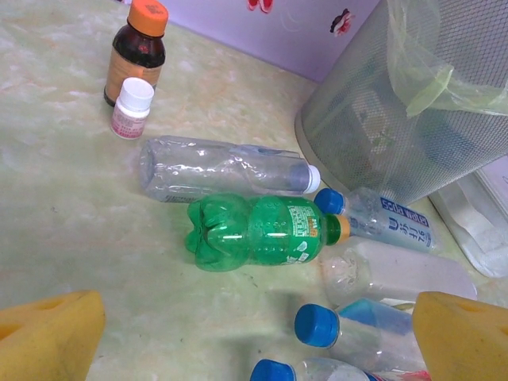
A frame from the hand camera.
### The small white-capped bottle located at 131,111: how long in cm? Format: JSON
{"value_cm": 5.5}

### Test: the green bottle located at 268,230 width greater than 3 centimeters? Format: JSON
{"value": true}

### closest to cam between the blue-capped bottle located at 378,218 and the brown orange-capped bottle located at 138,53? Format: JSON
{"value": "brown orange-capped bottle"}

### The green bottle located at 268,230 is how far from the camera in cm? Format: JSON
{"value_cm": 23.6}

